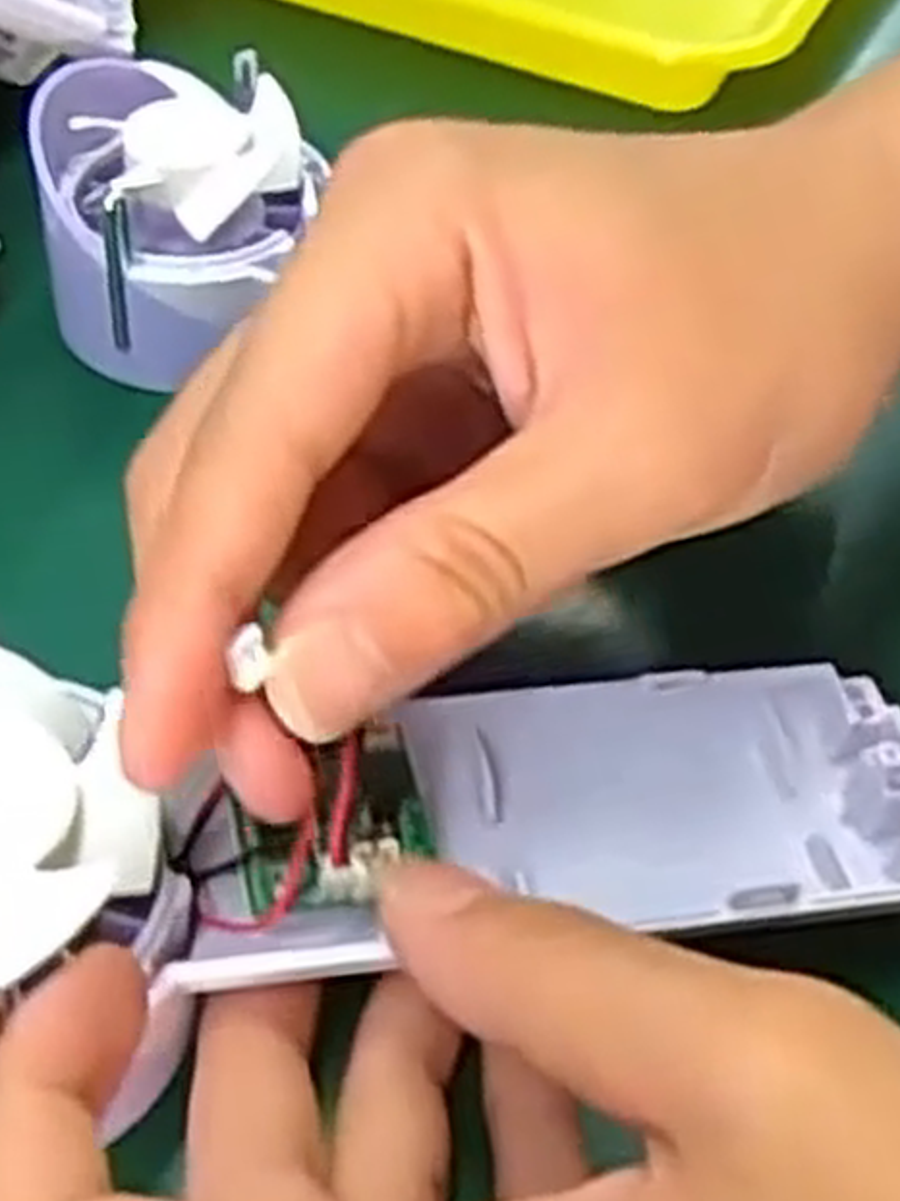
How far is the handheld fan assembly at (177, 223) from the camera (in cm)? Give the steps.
Opposite edges: (168, 63), (168, 395)
Actual span: about 7.2 cm
Apparent span = 395 - 63 = 332 px
Focal length: about 1530 px
Distance from the camera = focal length * actual span / apparent span = 1530 * 7.2 / 332 = 33.2 cm
